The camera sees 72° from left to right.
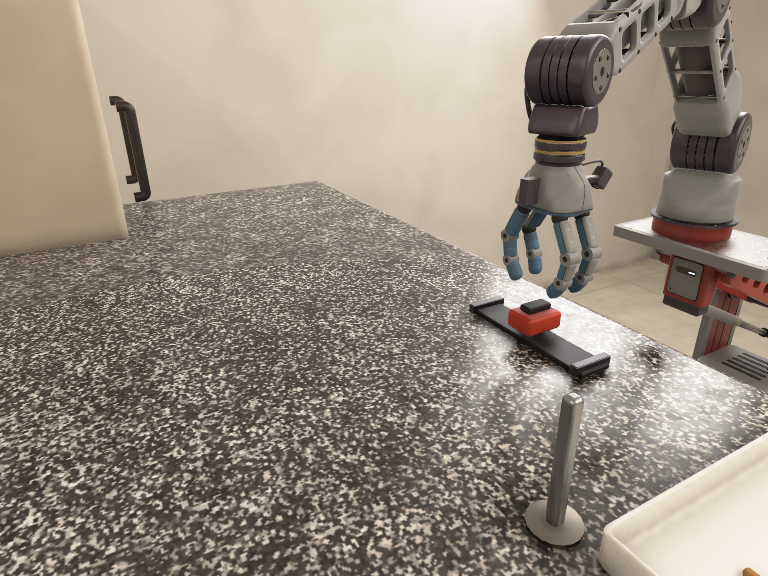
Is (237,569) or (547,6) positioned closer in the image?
(237,569)

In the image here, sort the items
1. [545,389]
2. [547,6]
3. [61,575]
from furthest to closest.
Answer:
[547,6] > [545,389] > [61,575]

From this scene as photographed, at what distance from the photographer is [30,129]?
3.379 feet

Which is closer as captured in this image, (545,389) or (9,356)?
(545,389)

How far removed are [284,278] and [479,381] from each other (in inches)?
17.63

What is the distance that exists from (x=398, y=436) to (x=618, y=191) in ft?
10.258

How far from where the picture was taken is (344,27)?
209.2 centimetres

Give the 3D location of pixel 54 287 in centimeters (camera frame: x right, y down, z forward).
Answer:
(-57.9, -0.1, 92.5)

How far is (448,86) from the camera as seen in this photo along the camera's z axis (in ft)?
7.904

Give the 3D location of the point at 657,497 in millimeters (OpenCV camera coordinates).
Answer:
(219, 168, 422)

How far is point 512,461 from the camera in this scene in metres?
0.511

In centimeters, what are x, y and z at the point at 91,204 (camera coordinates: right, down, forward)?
(-62.5, -17.8, 112.5)

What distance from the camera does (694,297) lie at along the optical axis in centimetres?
124.9

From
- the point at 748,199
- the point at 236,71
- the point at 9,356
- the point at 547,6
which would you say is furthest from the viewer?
the point at 748,199

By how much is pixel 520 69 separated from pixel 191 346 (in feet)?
7.746

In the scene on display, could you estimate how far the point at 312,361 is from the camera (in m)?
0.686

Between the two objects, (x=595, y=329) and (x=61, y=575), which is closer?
(x=61, y=575)

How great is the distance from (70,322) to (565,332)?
0.736 m

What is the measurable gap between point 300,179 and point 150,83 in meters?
0.653

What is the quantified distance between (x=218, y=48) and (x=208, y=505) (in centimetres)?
183.8

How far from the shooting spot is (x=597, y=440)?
21.17 inches

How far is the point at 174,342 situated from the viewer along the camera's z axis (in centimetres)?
73.8

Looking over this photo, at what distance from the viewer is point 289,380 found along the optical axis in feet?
2.120
